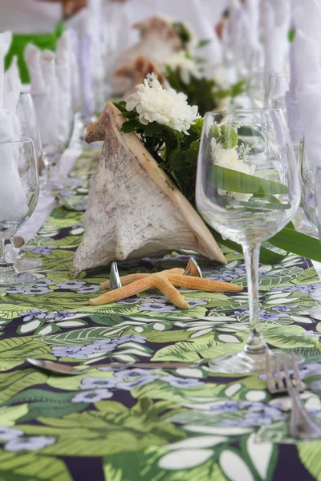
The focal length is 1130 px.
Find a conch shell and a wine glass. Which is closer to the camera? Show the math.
Conch shell: at (134, 204), depth ≈ 112.9 cm
Wine glass: at (246, 200), depth ≈ 85.6 cm
Depths: 85.6 < 112.9
Answer: wine glass
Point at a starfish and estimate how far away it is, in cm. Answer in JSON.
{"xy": [163, 284], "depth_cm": 102.9}
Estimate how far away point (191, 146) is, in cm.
112.2
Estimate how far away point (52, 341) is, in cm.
93.3
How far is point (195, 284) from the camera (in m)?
1.055
